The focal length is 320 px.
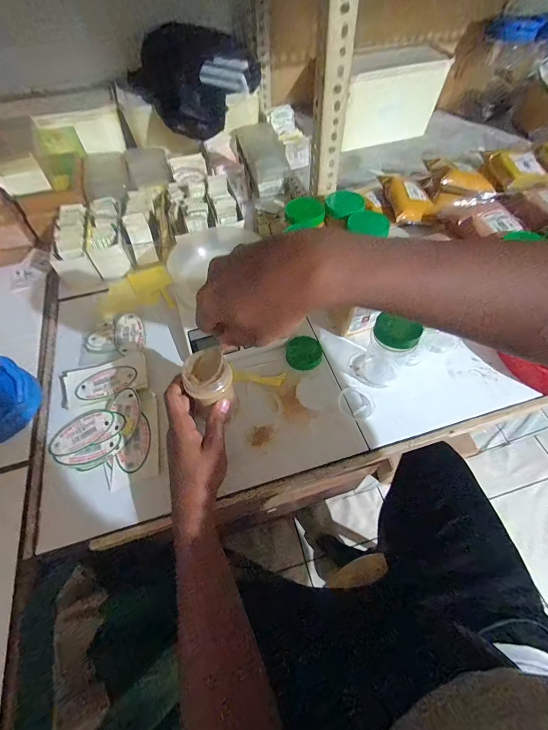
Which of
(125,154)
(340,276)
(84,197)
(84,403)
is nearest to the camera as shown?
(340,276)

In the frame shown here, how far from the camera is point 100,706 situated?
360 mm

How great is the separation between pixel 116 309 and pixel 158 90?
39.7cm

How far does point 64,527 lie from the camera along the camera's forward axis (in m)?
0.369

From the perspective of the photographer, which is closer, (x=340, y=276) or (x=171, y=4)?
(x=340, y=276)

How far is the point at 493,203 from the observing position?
58.7 centimetres

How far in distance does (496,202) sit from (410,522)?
647mm

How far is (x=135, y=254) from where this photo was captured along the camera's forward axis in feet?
1.881

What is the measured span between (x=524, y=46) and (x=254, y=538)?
58.22 inches

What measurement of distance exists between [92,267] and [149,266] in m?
0.092

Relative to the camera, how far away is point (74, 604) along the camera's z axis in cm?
38.3

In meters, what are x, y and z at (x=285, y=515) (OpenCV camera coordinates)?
(0.038, 0.491, 1.054)

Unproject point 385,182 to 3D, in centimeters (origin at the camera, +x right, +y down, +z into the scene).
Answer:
(22.1, -36.2, 63.7)

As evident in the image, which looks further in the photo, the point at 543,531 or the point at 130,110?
the point at 543,531

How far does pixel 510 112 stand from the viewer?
0.821 meters

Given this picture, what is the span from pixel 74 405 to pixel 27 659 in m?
0.271

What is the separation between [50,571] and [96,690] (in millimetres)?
142

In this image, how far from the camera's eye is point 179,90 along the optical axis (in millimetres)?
566

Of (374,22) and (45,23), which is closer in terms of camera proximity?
(45,23)

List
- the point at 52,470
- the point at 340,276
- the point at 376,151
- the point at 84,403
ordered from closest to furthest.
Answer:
the point at 340,276, the point at 52,470, the point at 84,403, the point at 376,151

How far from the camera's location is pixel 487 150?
698mm

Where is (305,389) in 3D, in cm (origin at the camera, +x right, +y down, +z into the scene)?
(4.5, 3.5, 45.7)

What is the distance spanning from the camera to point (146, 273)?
588mm
